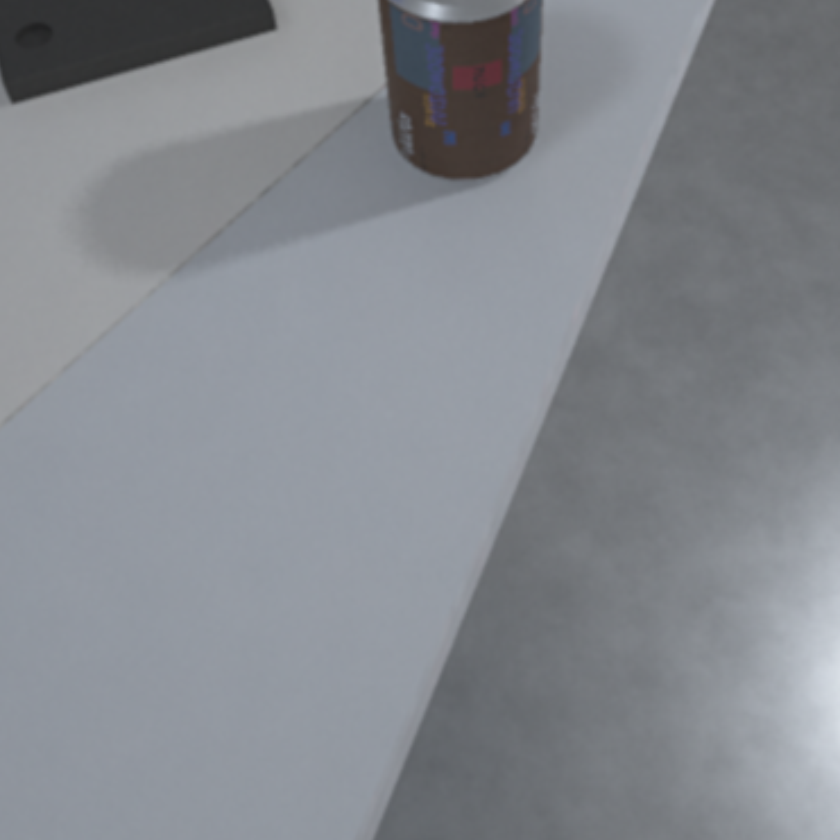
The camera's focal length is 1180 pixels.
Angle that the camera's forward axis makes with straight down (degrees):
30
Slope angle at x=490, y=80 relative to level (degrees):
90
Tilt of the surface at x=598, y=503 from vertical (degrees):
90
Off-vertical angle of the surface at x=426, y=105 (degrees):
0
